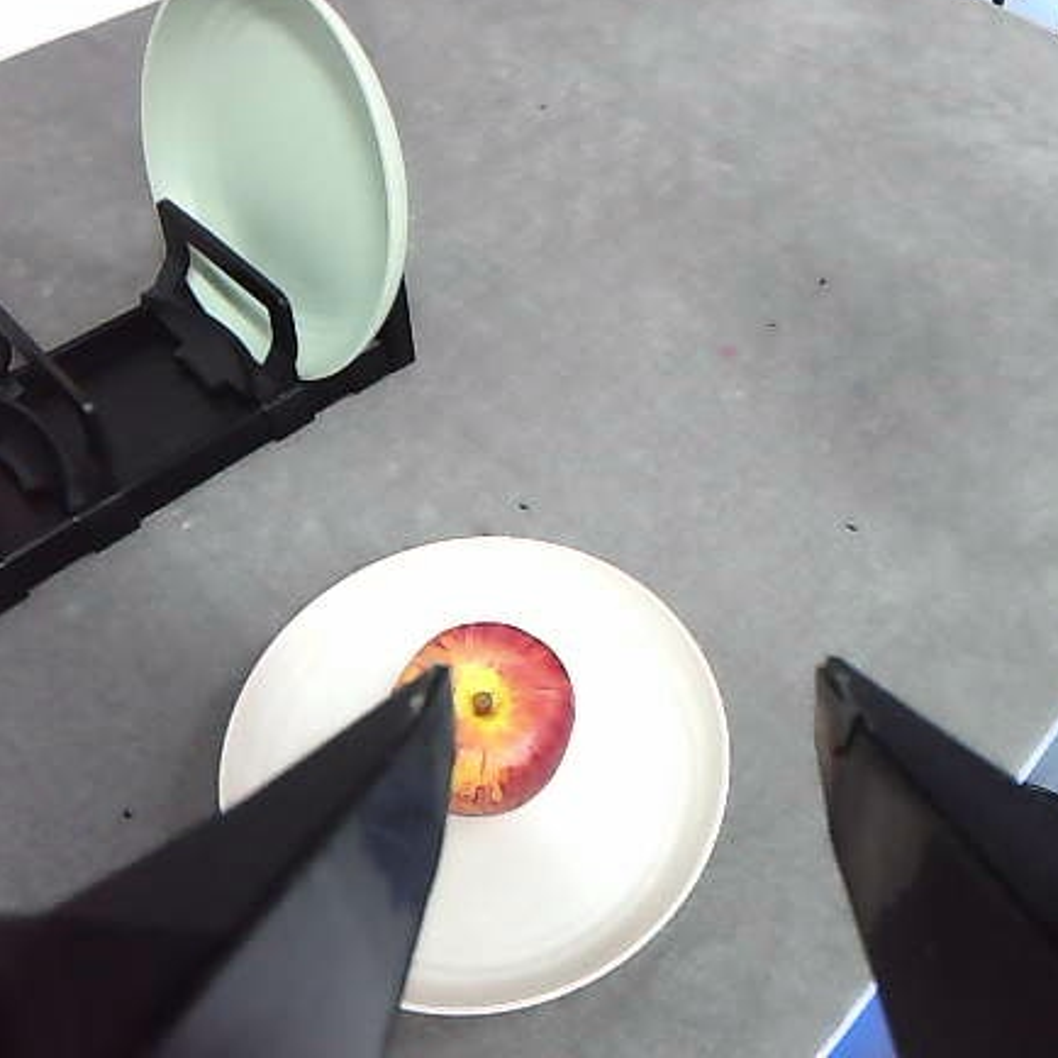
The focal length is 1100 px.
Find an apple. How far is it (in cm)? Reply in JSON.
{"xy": [491, 713], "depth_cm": 44.0}
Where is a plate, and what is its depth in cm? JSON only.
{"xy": [620, 864], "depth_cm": 43.9}
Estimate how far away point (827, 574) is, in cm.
53.9
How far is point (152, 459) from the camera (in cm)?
54.7
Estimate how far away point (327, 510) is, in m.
0.545
